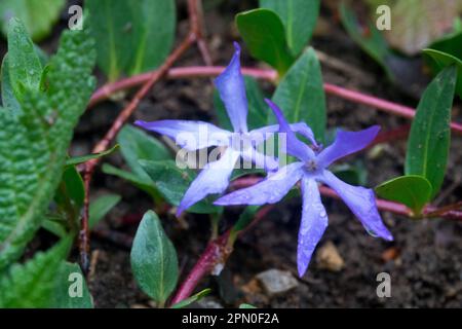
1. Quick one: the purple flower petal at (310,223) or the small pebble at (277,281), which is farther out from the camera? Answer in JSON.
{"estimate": "small pebble"}
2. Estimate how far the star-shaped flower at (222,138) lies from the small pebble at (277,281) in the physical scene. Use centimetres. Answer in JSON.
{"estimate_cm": 5.6}
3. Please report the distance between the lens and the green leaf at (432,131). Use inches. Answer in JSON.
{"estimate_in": 11.4}
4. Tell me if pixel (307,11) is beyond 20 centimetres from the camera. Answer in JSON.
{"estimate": true}
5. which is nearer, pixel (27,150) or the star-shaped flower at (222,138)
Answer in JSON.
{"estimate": "pixel (27,150)"}
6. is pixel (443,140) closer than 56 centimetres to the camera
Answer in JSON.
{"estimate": true}
